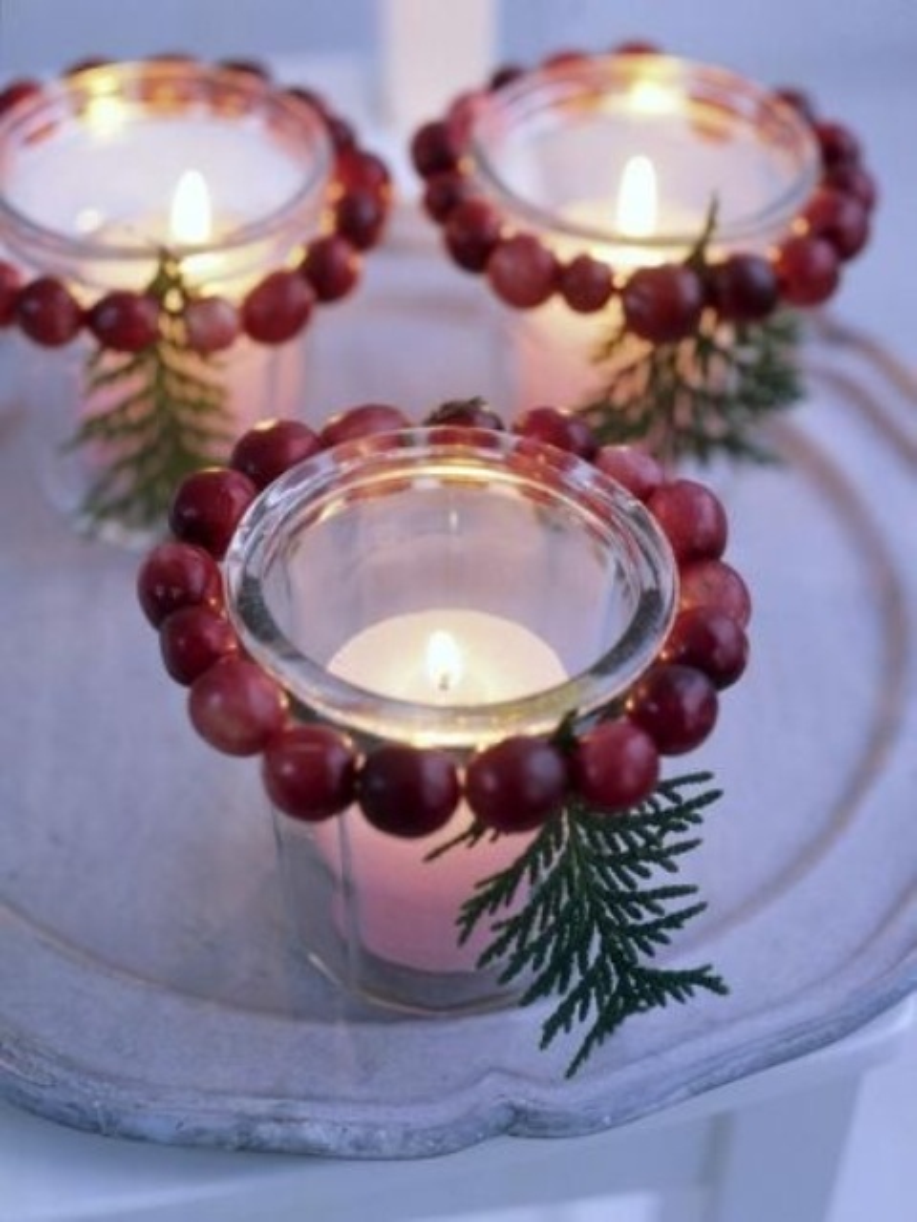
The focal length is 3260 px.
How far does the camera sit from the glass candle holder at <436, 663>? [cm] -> Roughly 60.0 cm from the viewpoint.
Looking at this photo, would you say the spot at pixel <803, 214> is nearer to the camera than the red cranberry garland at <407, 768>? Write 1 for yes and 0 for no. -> 0
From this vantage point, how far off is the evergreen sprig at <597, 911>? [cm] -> I'd estimate 55.3 cm.
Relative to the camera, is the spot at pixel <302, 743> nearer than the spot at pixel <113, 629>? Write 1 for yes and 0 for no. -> 1
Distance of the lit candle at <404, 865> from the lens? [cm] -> The depth is 57.7 cm.
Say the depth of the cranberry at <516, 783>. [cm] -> 53.0 cm or so.
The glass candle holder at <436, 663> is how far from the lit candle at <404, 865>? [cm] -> I get 4.3 cm.
